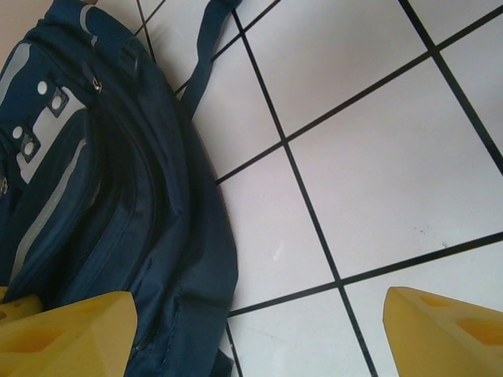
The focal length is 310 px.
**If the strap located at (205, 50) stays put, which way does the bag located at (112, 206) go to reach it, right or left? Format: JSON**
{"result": "right"}

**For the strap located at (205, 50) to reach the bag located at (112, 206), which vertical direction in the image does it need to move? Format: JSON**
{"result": "down"}

